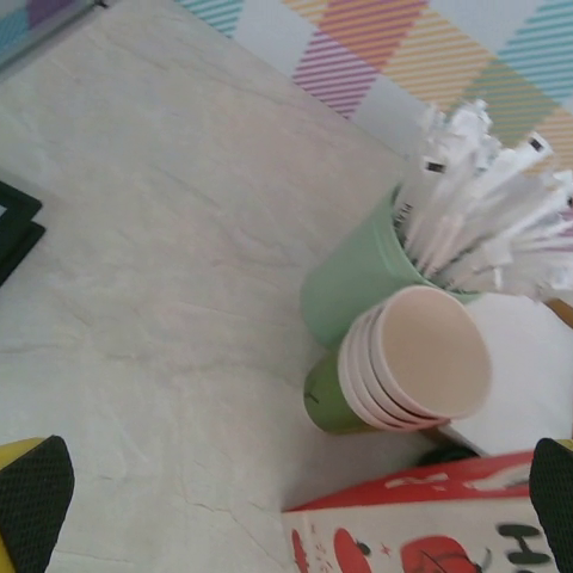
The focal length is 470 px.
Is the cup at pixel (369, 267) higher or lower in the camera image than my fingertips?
higher
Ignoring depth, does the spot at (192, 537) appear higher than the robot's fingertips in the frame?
no
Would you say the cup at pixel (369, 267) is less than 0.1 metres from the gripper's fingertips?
no
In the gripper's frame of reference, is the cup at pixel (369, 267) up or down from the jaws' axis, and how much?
down: 0.069 metres
